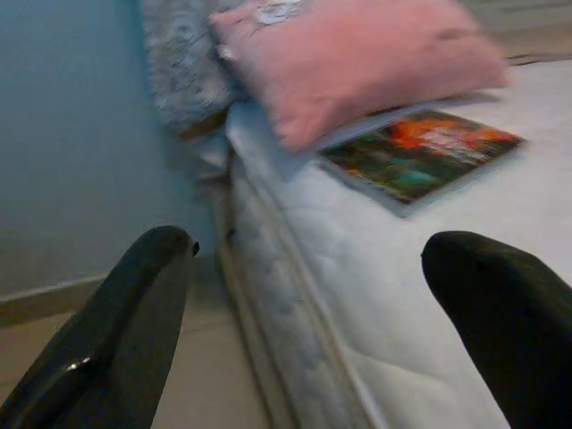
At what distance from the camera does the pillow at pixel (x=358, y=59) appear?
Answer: approx. 47 centimeters
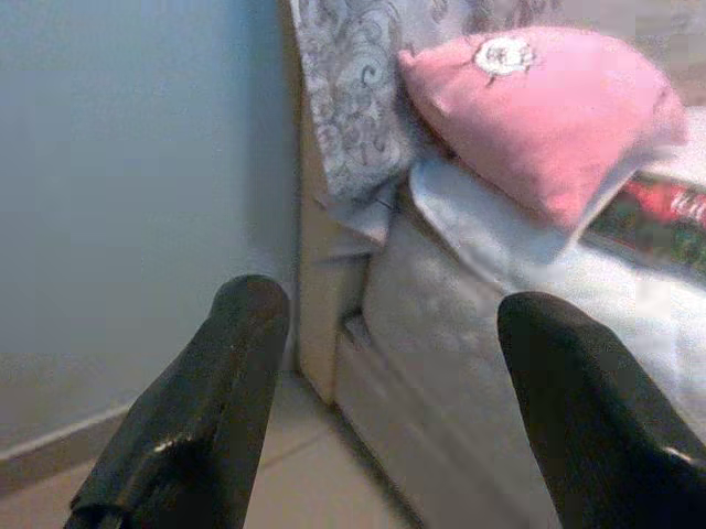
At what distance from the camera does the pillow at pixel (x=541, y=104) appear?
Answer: approx. 48 centimeters
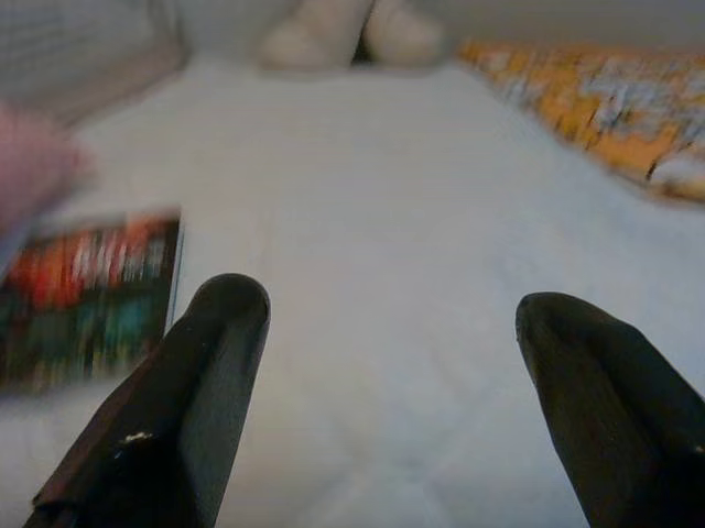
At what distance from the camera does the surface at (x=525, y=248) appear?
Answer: approx. 43 centimeters
